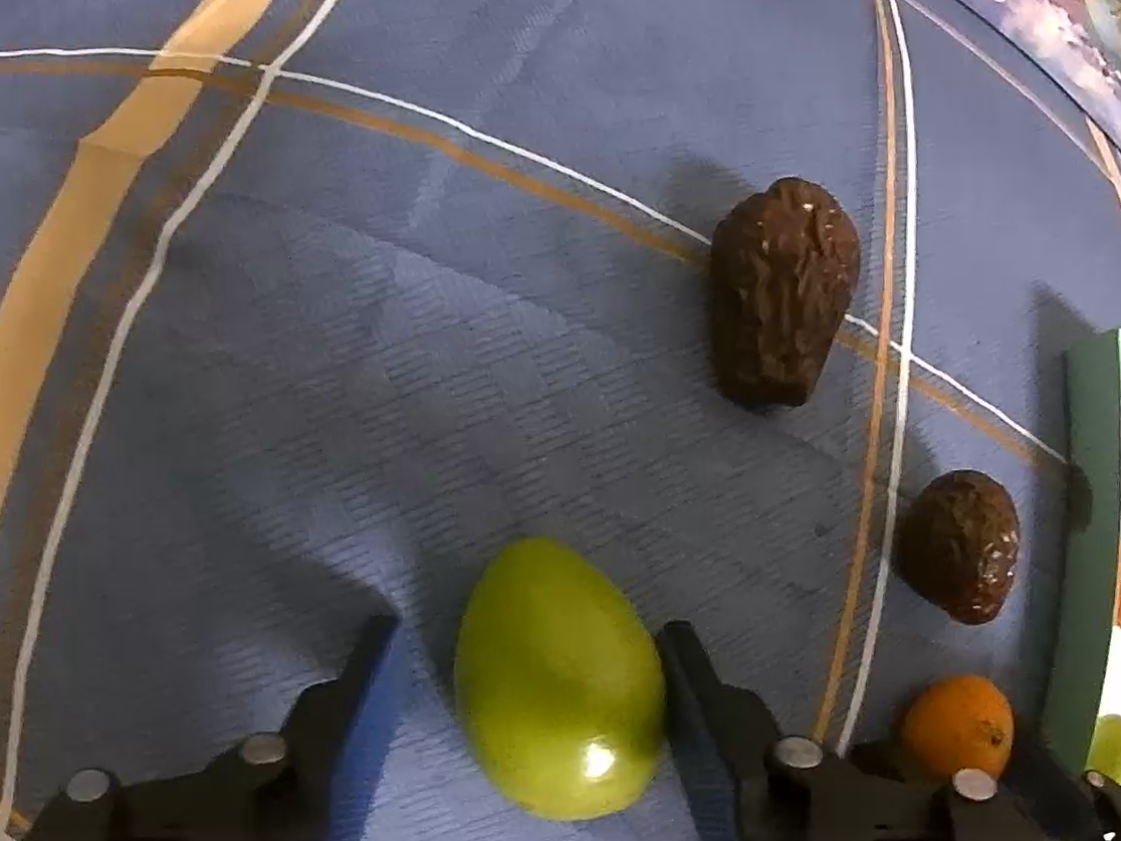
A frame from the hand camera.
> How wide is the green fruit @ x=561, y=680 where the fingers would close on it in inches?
1.5
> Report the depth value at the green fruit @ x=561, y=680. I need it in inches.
3.9
